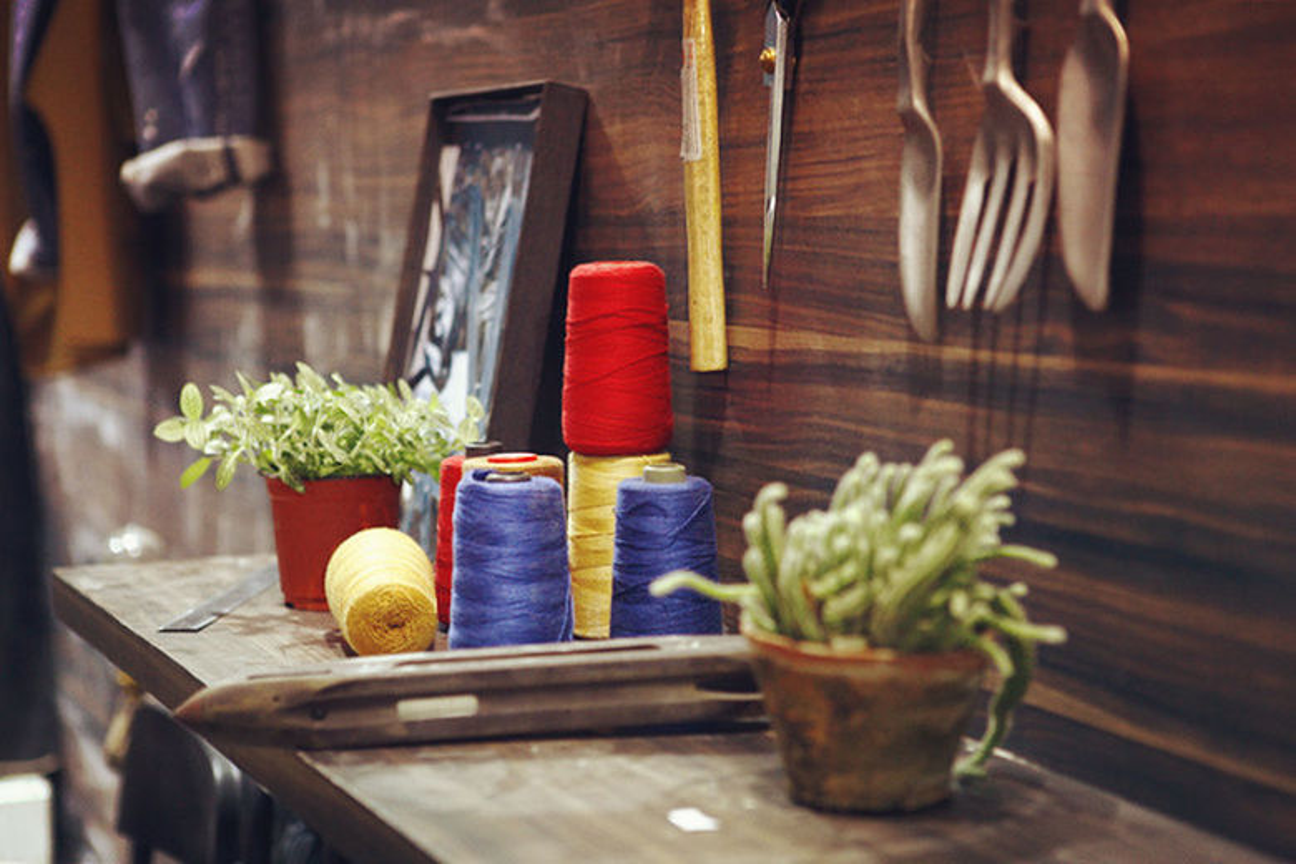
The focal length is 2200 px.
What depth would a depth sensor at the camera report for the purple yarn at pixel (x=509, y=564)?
Around 4.0 feet.

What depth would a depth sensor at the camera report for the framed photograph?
Around 4.9 feet.

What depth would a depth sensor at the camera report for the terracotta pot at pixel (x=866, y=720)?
Around 3.3 feet.

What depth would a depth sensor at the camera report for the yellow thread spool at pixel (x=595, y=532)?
Around 4.3 feet.

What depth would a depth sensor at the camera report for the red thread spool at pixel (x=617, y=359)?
Around 4.3 feet.

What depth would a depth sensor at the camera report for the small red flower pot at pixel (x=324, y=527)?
Around 4.5 feet.

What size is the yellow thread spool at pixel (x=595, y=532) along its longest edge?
0.4 feet, roughly.

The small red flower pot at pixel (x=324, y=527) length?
Roughly 0.3 feet.

